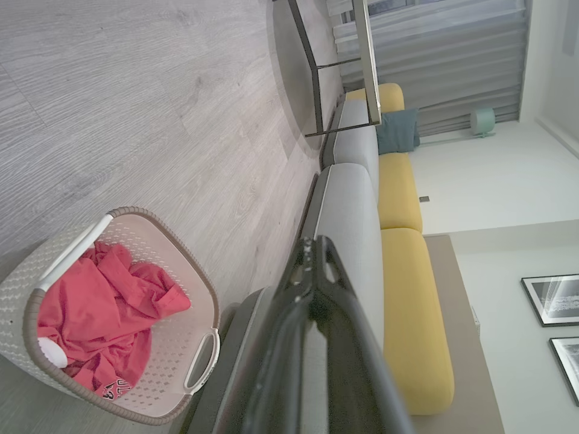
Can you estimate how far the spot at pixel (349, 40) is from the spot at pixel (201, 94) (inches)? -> approximately 127.4 inches
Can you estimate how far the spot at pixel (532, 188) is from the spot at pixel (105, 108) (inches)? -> approximately 133.1 inches
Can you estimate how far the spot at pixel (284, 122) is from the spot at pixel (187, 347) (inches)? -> approximately 46.9 inches
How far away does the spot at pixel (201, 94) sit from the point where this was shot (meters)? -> approximately 0.872 meters
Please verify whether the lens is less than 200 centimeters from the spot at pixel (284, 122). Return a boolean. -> true
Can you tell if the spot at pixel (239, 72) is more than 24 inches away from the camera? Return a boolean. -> true
